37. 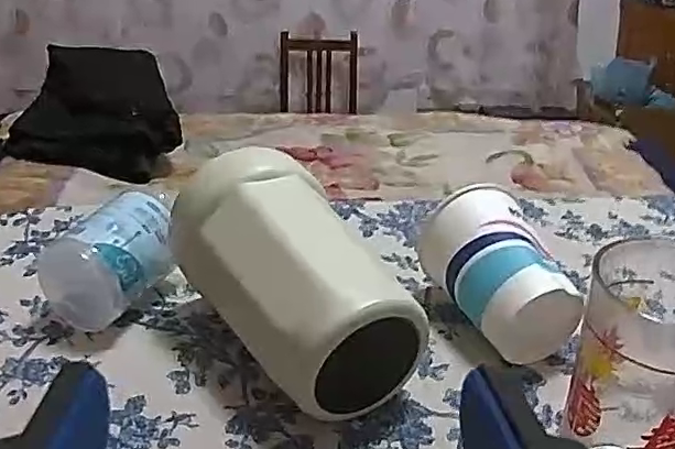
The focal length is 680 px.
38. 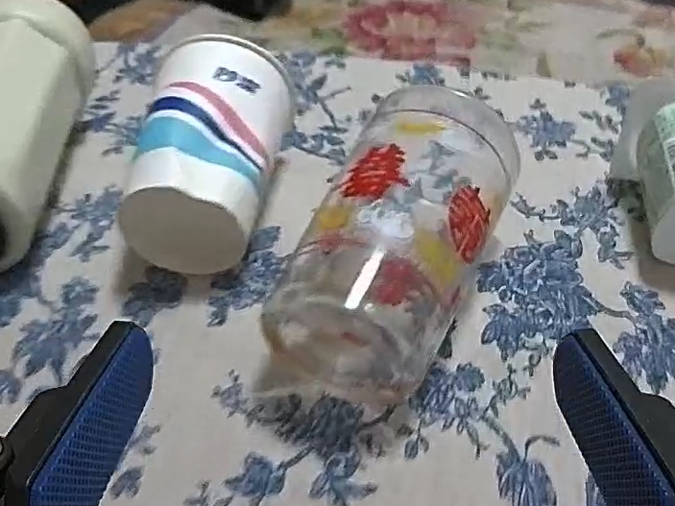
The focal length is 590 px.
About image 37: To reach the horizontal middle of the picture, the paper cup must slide left.
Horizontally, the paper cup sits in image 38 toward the left.
